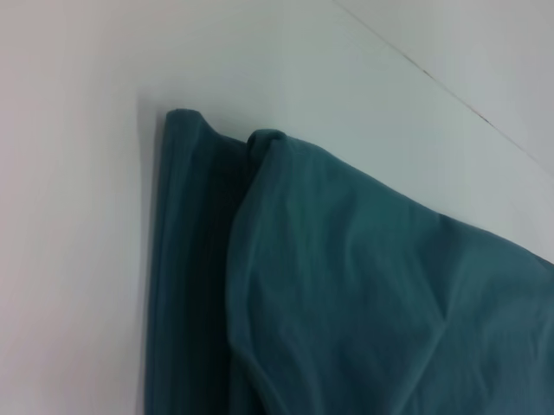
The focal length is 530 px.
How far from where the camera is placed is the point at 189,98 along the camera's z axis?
0.912 feet

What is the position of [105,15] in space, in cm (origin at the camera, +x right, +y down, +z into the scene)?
(-8.0, -9.4, 25.6)

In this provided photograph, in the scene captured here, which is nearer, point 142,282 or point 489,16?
point 142,282

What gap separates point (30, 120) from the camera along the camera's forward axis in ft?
0.709

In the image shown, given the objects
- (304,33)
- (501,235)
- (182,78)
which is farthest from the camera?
(501,235)

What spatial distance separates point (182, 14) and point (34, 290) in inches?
6.71

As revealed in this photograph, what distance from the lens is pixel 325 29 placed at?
38.8 cm

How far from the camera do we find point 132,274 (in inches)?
9.02

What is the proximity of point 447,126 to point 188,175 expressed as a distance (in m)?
0.316

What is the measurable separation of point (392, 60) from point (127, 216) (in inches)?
11.87

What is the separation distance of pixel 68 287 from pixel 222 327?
7.5 cm

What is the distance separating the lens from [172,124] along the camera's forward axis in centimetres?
26.1

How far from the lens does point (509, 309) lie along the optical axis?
43.4 centimetres

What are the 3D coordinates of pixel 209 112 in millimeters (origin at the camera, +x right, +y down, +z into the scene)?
(-33, -53, 285)

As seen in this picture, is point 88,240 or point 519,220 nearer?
point 88,240

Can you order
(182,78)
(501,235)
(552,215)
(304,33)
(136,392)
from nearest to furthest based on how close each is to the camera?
(136,392), (182,78), (304,33), (501,235), (552,215)

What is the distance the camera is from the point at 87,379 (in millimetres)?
205

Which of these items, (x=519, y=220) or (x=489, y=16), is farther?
(x=489, y=16)

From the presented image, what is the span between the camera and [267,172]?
282 mm

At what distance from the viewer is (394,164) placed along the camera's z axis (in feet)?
1.325

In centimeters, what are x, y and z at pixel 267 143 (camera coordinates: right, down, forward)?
(-0.2, -3.8, 29.2)

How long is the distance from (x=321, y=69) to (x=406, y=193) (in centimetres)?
11.4

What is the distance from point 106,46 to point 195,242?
4.02 inches
